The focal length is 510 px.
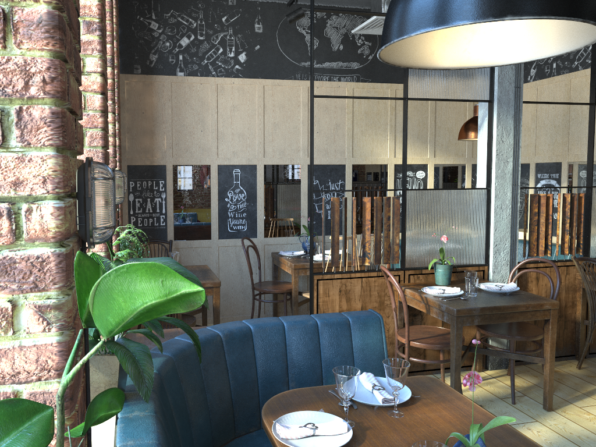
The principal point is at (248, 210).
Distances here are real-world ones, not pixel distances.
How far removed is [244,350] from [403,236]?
6.21ft

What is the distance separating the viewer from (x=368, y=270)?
12.3ft

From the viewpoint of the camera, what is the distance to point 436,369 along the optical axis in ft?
12.9

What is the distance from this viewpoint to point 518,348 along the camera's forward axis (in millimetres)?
4102

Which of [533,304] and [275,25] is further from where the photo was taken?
[275,25]

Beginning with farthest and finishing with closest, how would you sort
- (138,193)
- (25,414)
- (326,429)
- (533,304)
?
(138,193) > (533,304) > (326,429) > (25,414)

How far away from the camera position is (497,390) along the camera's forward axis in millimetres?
3646

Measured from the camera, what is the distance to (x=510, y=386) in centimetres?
370

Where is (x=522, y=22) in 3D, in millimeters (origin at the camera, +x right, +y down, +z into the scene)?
(785, -541, 1477)

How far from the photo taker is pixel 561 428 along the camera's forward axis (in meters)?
3.10

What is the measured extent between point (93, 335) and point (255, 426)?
1116mm

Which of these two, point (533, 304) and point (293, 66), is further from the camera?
point (293, 66)

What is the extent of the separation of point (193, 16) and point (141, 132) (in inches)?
50.1

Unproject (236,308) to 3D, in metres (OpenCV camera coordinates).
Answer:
(-0.14, 1.03, 5.38)

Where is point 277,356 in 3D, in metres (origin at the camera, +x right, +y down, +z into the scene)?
(0.14, 0.70, 2.45)

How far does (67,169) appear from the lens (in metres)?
0.73

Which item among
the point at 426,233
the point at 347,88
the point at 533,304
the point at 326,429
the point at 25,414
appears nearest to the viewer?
the point at 25,414

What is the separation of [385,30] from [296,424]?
4.33 feet

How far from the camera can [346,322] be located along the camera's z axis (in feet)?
8.41

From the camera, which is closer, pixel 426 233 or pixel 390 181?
pixel 426 233

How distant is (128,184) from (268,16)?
2.23 metres

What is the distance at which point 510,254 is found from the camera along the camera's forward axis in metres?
3.98

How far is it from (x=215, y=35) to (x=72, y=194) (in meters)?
4.60
